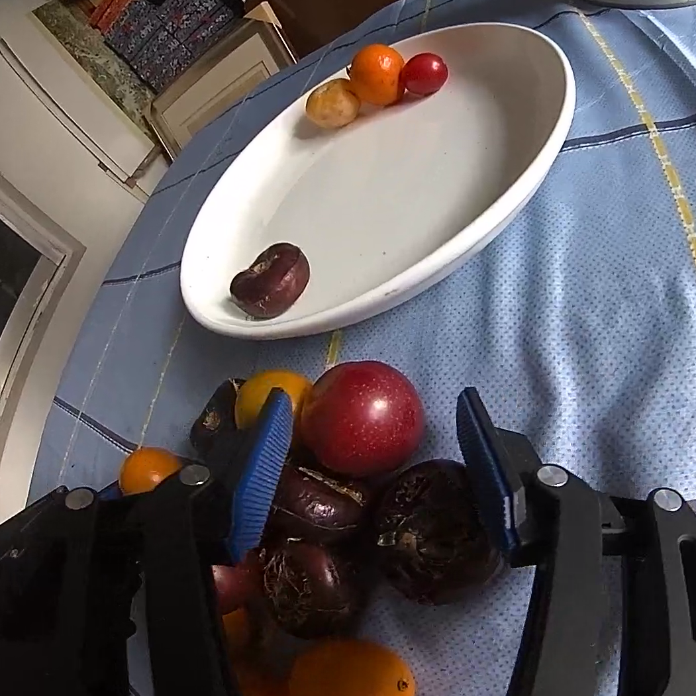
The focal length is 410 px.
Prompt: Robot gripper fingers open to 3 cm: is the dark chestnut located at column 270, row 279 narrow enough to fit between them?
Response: nope

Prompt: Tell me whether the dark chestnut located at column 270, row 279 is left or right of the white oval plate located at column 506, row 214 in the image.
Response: left

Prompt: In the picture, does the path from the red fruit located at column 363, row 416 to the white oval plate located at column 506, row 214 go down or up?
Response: up

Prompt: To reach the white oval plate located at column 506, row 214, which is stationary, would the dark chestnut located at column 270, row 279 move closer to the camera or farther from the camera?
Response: closer

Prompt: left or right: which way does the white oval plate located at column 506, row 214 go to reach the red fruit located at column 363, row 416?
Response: left

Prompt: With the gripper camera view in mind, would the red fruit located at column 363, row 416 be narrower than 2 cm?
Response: nope

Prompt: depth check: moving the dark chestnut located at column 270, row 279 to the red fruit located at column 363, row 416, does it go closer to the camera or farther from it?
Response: closer

